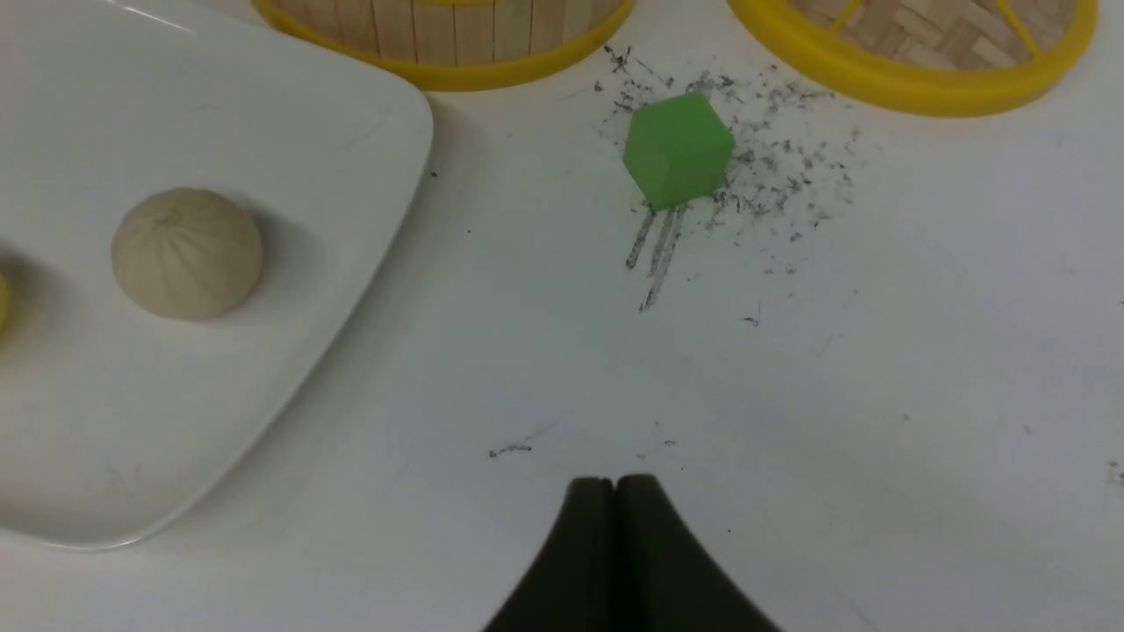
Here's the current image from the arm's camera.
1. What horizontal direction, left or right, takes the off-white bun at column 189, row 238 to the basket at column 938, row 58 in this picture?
right
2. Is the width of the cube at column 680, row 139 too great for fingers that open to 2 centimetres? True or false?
true
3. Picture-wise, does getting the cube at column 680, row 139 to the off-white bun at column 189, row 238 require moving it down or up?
down
